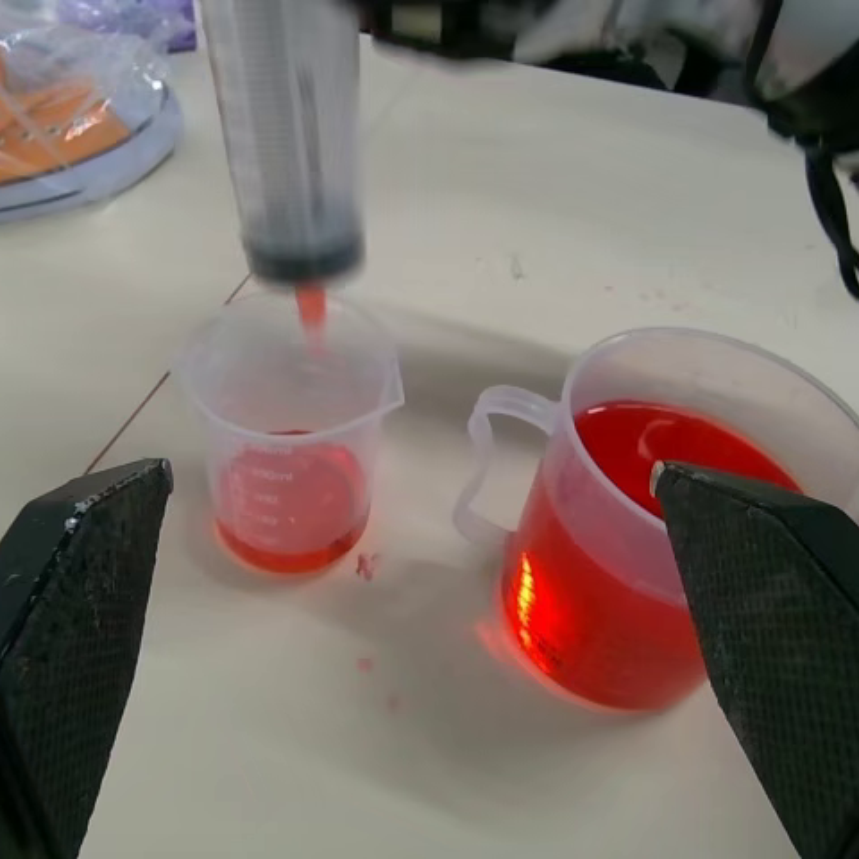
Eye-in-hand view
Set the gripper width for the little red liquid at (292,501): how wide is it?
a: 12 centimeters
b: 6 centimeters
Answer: b
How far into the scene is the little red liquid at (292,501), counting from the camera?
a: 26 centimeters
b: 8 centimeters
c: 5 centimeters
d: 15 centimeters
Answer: a
